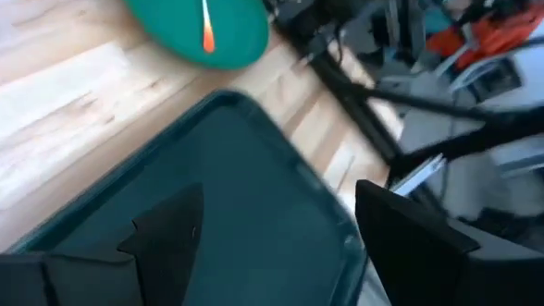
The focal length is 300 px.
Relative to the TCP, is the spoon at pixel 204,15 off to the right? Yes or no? No.
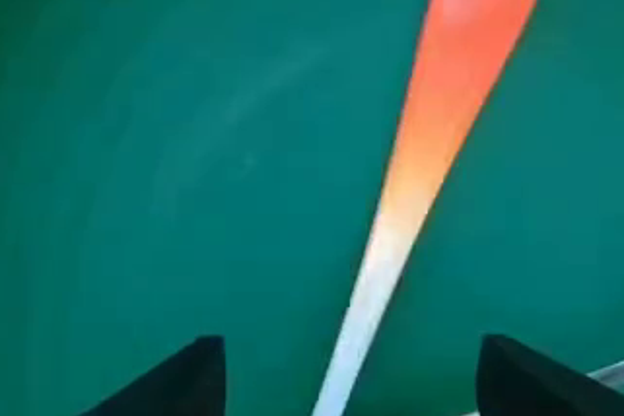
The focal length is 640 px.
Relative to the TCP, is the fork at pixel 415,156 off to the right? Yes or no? Yes.
